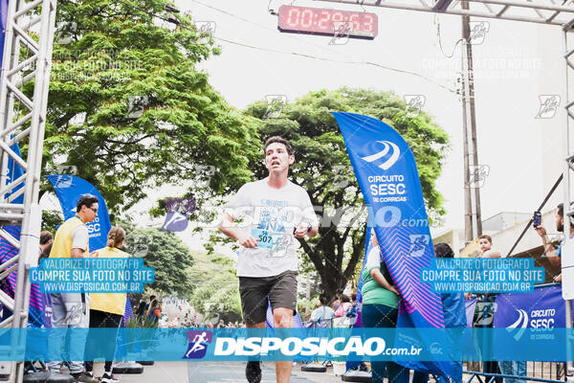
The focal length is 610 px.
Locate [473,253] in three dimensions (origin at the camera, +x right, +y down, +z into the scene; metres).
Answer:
(3.22, 1.07, 10.48)

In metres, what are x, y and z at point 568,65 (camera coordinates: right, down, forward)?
(2.87, -1.28, 6.16)

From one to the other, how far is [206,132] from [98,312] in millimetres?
10530

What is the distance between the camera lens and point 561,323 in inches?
228

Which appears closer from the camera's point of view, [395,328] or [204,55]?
[395,328]

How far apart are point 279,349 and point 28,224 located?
6.95ft

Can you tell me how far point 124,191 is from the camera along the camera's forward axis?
16.6 meters

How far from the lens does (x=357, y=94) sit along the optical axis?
26328mm

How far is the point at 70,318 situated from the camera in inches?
237

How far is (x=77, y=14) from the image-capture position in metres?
16.3

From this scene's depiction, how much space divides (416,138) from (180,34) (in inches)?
443

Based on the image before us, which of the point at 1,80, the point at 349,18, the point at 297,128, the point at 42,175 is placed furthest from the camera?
the point at 297,128

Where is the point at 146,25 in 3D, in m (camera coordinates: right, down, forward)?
(-3.87, -4.58, 16.72)

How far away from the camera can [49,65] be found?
4.88 meters

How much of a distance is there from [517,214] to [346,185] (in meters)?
10.4

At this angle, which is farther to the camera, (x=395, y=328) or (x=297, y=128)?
(x=297, y=128)

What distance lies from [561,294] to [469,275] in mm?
1166

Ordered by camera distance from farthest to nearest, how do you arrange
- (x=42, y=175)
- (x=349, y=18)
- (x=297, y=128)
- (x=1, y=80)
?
(x=297, y=128), (x=349, y=18), (x=42, y=175), (x=1, y=80)

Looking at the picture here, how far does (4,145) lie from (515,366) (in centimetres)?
526

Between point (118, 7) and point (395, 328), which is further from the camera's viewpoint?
point (118, 7)

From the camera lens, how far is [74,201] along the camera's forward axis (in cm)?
1032

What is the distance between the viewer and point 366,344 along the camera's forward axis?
514cm

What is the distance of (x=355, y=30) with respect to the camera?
1814 cm
